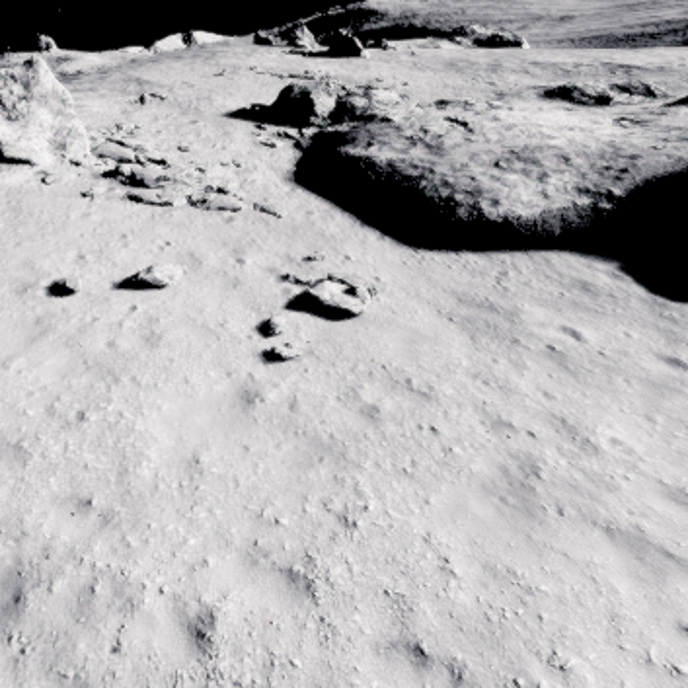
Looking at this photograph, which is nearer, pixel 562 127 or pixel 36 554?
pixel 36 554

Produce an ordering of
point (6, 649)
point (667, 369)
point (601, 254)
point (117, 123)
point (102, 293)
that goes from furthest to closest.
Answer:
1. point (117, 123)
2. point (601, 254)
3. point (102, 293)
4. point (667, 369)
5. point (6, 649)

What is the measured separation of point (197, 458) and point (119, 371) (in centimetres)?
257

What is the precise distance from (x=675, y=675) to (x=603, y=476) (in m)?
2.83

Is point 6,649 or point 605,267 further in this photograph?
point 605,267

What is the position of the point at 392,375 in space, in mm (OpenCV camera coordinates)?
(827, 448, 10920)

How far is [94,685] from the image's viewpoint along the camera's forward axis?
5.99 m

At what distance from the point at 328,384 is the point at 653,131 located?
19.4 metres

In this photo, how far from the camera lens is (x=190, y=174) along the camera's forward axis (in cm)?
1922

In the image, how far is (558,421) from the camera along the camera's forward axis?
9.86 m

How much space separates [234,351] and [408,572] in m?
5.38

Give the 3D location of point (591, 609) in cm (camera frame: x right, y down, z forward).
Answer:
(246, 256, 681)

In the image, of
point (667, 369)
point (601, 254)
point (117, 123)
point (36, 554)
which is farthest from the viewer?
point (117, 123)

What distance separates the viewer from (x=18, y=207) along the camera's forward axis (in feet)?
51.6

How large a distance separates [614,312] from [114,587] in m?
11.2

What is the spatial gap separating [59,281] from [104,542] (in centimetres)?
692

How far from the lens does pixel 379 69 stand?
164ft

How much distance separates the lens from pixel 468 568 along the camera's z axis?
23.9 ft

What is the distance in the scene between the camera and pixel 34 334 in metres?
11.0

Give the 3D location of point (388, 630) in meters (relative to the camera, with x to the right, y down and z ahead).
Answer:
(0.42, 2.69, 6.59)

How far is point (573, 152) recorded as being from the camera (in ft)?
67.2

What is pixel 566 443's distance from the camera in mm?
9362

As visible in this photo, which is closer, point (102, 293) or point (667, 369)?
point (667, 369)
